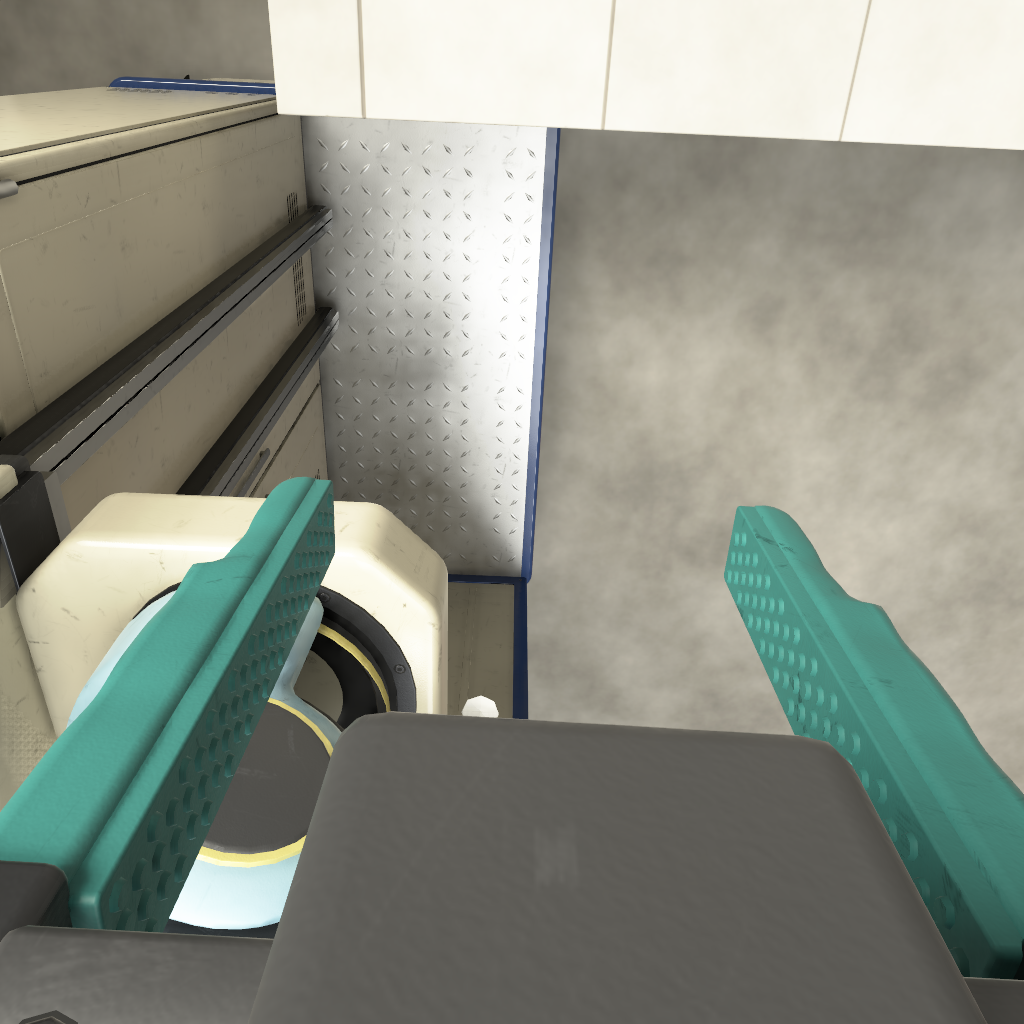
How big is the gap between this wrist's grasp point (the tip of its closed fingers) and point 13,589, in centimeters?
31.8

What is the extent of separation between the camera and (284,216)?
988 millimetres

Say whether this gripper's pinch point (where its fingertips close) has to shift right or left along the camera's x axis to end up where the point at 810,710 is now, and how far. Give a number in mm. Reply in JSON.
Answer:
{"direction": "right", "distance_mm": 39}

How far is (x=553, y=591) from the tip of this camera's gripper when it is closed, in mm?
1487

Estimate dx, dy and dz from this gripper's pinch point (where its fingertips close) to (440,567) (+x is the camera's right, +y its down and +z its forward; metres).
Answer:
(-0.040, 0.024, 0.244)

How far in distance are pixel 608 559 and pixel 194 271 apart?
1.050 meters

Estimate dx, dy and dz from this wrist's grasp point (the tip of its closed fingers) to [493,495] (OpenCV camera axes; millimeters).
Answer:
(-35, -31, 1189)

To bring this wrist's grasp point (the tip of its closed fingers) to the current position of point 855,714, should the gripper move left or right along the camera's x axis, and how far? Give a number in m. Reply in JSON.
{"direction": "right", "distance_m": 0.040}

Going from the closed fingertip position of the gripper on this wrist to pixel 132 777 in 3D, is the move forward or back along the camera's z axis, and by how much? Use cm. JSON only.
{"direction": "back", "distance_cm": 8.1}

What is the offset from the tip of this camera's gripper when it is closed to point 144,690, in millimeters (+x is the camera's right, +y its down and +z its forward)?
(-49, 18, -69)

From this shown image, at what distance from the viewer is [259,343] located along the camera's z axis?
909 millimetres

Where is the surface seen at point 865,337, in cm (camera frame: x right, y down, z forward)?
(59.5, -29.4, 138.4)

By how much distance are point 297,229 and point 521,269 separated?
1.094 ft

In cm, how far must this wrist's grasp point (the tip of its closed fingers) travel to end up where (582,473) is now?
135.4

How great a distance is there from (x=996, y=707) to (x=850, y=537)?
58.7cm

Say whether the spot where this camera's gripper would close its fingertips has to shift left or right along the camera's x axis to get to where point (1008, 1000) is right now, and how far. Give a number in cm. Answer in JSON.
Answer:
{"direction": "right", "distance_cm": 3.1}

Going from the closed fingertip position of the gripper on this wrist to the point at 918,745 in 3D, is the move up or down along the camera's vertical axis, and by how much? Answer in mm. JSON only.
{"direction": "down", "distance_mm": 25}

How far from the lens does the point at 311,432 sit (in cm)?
117.6

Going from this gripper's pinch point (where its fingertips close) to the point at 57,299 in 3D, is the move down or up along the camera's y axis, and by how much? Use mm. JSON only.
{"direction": "up", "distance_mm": 133}

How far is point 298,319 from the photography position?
1073mm
